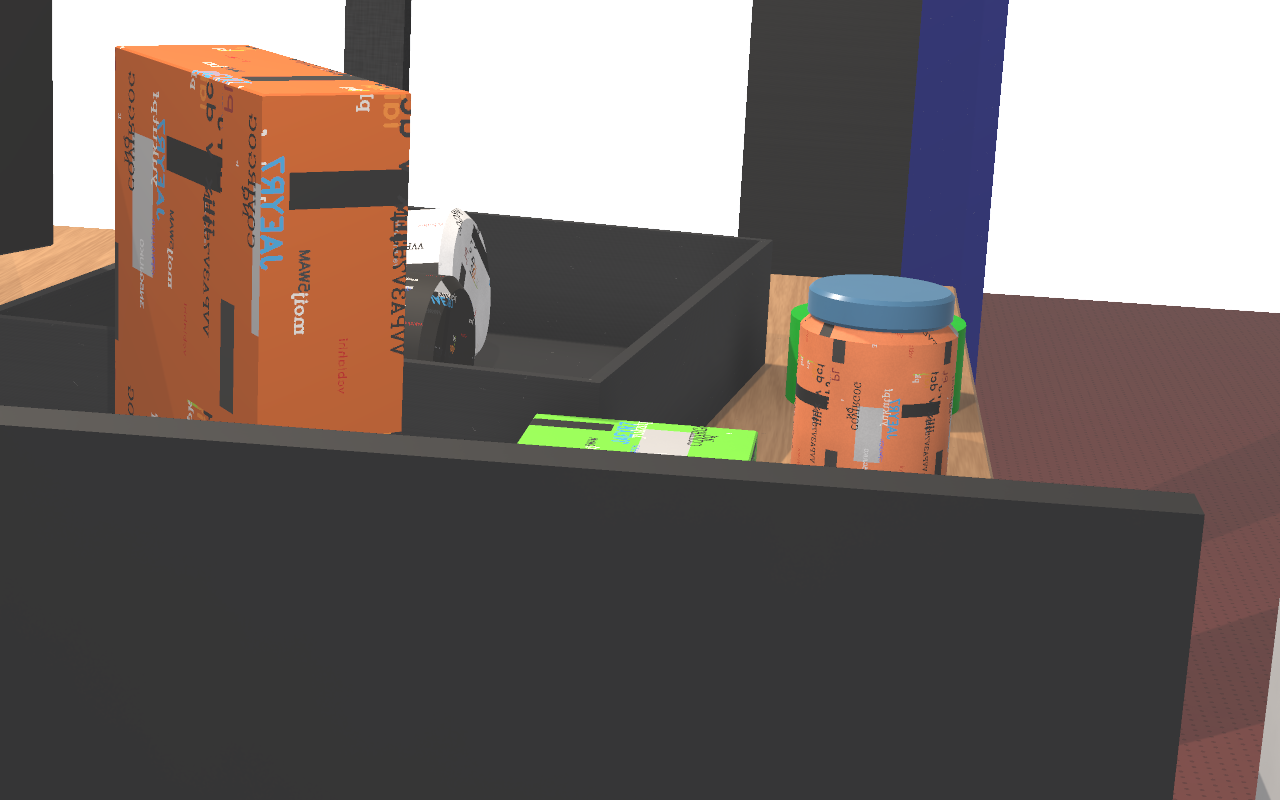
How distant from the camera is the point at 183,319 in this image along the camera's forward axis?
0.977m

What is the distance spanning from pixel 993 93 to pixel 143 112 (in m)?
2.189

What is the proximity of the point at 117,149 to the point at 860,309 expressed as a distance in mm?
349

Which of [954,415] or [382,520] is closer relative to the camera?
[382,520]

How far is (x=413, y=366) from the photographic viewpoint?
3.505 ft

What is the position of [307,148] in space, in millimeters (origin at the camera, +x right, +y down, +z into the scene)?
(-124, -94, 900)

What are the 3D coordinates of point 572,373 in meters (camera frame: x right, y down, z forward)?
(-0.039, -0.015, 1.380)

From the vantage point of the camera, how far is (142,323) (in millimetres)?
1020

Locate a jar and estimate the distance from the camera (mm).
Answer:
(875,375), 1136 mm

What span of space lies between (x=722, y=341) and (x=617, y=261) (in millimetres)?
158

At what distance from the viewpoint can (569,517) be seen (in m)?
0.636

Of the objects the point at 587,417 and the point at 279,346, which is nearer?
the point at 279,346

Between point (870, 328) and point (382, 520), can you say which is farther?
point (870, 328)

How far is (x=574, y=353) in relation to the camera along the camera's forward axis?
1430 mm

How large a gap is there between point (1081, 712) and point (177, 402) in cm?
47.6

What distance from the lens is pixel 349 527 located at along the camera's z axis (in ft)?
2.106

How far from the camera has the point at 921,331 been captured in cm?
114.0

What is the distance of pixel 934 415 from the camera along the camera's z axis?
115.1 cm
